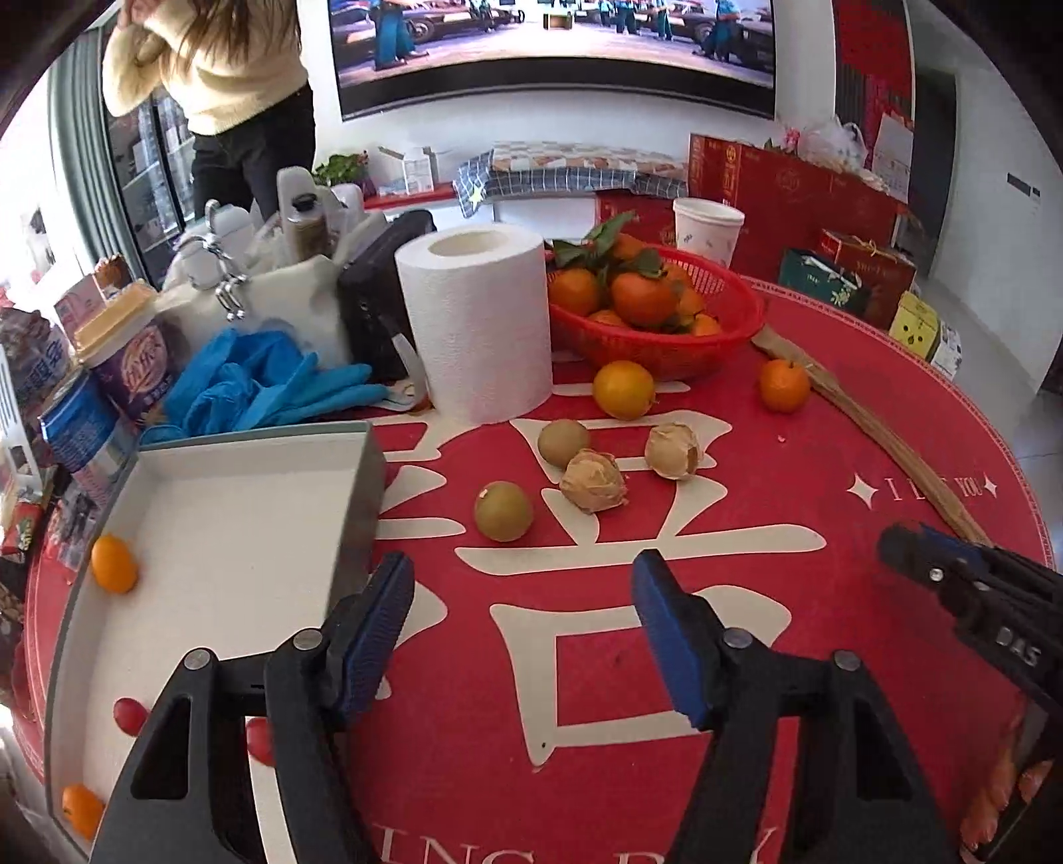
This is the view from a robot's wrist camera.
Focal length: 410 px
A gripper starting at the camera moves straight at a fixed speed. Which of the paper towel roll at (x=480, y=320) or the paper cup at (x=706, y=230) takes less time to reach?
the paper towel roll
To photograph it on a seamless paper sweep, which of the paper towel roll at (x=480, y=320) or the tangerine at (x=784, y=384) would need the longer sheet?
the paper towel roll
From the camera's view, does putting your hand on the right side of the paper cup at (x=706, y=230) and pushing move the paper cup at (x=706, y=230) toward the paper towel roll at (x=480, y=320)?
yes
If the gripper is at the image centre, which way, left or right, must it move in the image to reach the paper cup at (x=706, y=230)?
right
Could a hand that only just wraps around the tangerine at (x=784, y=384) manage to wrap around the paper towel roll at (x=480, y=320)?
no
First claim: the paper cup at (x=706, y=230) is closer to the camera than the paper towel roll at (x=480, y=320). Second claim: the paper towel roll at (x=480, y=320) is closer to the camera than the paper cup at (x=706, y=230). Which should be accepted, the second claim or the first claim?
the second claim
